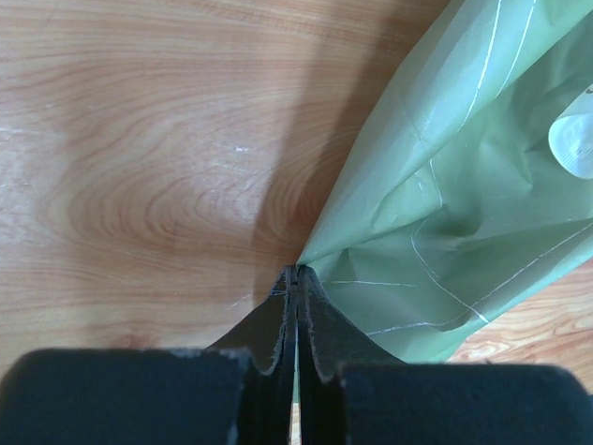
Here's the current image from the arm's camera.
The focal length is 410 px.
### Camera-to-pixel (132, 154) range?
The camera is 12.6 centimeters from pixel (132, 154).

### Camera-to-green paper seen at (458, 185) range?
The camera is 18.5 centimeters from the green paper seen at (458, 185).

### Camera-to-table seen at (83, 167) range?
The camera is 12.1 centimeters from the table seen at (83, 167).

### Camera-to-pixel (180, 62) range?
The camera is 12.6 centimeters from pixel (180, 62).

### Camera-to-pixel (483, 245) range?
The camera is 17.4 centimeters from pixel (483, 245).

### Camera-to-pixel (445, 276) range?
The camera is 16.9 centimeters from pixel (445, 276).

